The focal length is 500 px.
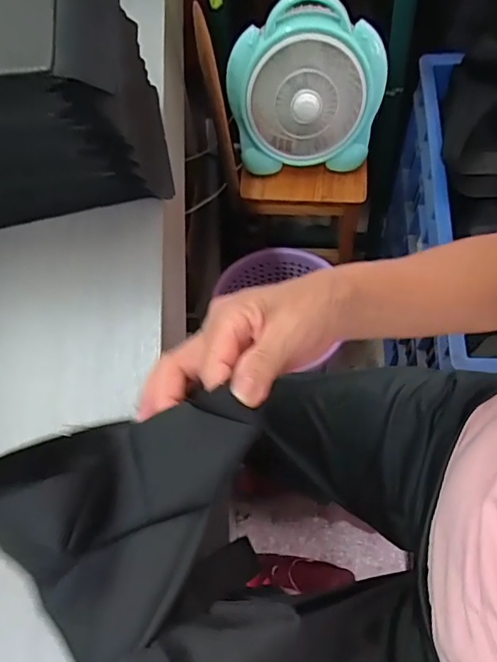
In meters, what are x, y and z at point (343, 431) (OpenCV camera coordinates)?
(0.112, 0.125, 0.572)

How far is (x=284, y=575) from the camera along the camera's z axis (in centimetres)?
93.6

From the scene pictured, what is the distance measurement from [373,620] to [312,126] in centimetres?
73.7

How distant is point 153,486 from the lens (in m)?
0.267

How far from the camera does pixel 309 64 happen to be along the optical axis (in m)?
0.826

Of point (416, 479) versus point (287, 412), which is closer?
point (416, 479)

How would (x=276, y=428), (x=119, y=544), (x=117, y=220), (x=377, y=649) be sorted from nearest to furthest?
1. (x=119, y=544)
2. (x=377, y=649)
3. (x=117, y=220)
4. (x=276, y=428)

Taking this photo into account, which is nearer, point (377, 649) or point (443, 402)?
point (377, 649)

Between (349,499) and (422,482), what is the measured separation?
0.370 feet

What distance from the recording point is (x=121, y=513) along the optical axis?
0.864 feet

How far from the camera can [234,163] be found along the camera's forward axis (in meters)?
0.912

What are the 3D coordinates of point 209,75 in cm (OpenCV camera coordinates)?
(-5.1, -32.9, 76.2)

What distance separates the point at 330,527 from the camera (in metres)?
1.025

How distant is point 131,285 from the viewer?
50.9 centimetres

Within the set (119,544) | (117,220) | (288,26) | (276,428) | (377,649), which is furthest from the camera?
(288,26)

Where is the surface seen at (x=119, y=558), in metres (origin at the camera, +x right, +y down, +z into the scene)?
(-0.070, 0.125, 0.251)

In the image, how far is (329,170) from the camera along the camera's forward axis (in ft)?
3.074

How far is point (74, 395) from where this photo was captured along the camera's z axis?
44.7 cm

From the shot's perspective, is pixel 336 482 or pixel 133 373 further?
pixel 336 482

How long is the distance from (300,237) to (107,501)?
3.725 ft

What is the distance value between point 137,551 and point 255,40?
77.0 centimetres

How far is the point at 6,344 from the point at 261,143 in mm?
594

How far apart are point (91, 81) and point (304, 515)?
2.924ft
